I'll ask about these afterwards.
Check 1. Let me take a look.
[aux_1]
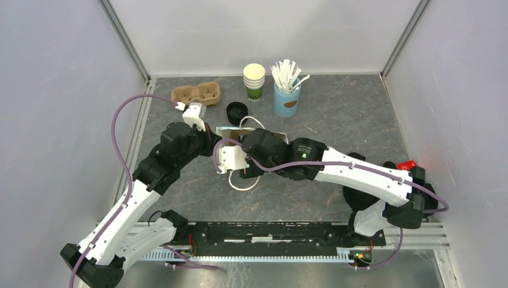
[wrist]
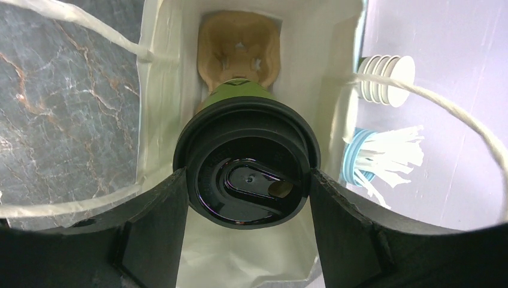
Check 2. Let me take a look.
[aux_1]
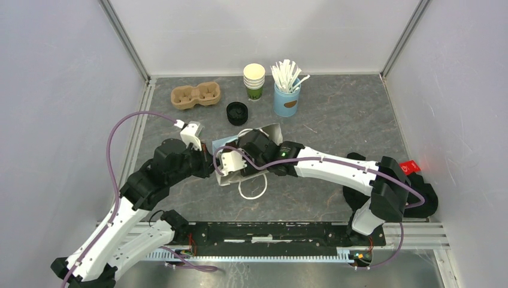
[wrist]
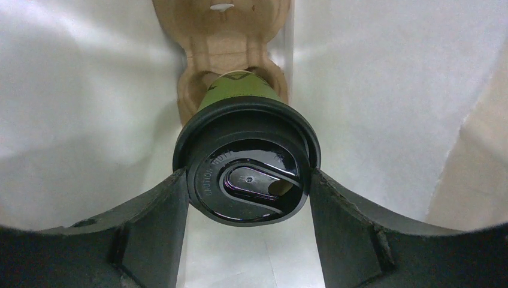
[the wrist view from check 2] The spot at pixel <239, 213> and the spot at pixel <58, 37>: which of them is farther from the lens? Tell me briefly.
The spot at pixel <58, 37> is the more distant one.
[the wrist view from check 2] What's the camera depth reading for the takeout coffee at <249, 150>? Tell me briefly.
5.3 in, roughly.
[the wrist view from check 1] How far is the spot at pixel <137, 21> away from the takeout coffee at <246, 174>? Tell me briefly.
Straight line: 11.2 in.
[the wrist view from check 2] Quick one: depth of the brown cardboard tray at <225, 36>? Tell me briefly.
8.2 in, roughly.
